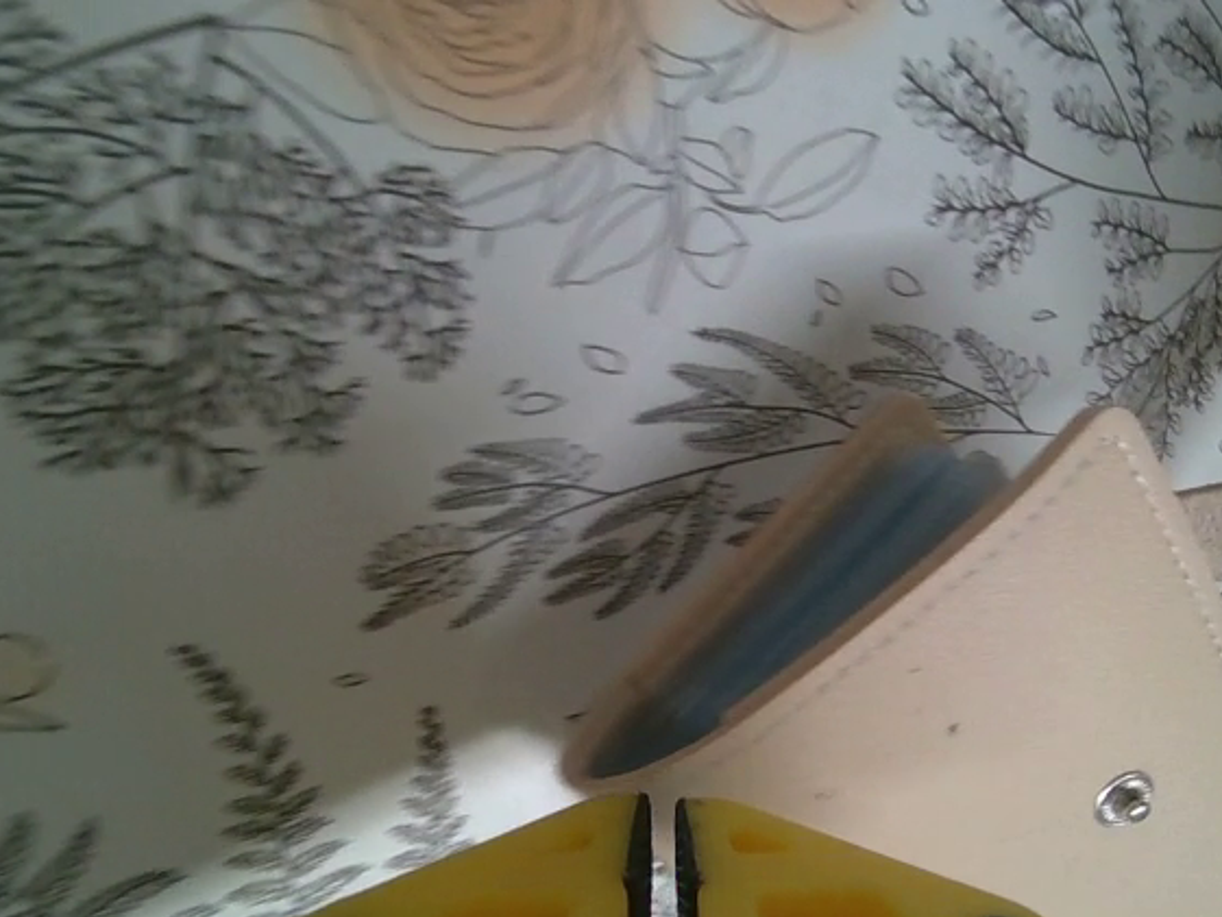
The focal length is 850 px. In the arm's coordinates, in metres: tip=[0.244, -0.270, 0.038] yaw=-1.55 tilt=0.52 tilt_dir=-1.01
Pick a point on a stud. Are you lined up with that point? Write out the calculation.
Stud: at (1125, 800)
Where the gripper would land: (586, 751)
Error right in the image: about 0.063 m
Error up in the image: about -0.007 m
Image right, in the arm's axes = (cos(yaw), sin(yaw)) = (cos(-1.55), sin(-1.55)) = (0.021, -1.000)
Image up, in the arm's axes = (-sin(yaw), cos(yaw)) = (1.000, 0.021)
Move = error right * image right + error up * image up = 0.063 * (0.021, -1.000) + (-0.007) * (1.000, 0.021) = (-0.006, -0.063) m
Target = tip + move = (0.244, -0.270) + (-0.006, -0.063) = (0.238, -0.333) m
Length of the move = sqrt((-0.006)^2 + (-0.063)^2) = 0.063 m
Lined up (within 0.02 m)? 0.063 >= 0.02, so no
